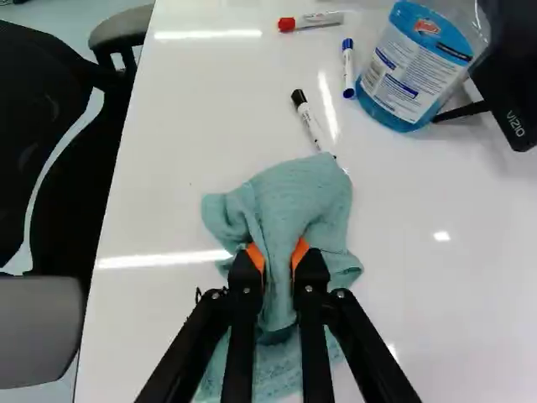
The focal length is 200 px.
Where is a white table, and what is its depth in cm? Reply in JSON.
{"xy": [194, 127], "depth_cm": 26.8}
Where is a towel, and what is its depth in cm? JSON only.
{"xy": [294, 197], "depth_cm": 14.8}
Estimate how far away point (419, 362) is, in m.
0.176
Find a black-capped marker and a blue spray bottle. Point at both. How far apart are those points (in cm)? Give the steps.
Black-capped marker: at (308, 118), depth ≈ 27.0 cm
Blue spray bottle: at (411, 71), depth ≈ 21.0 cm
Difference across the image ≈ 10.4 cm
Depth difference = 27.0 − 21.0 = 6.0 cm
Distance = √(difference across the image² + depth difference²) = √(10.4² + 6.0²) = 12.0 cm
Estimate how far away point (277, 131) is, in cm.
26.8
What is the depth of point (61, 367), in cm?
16.9
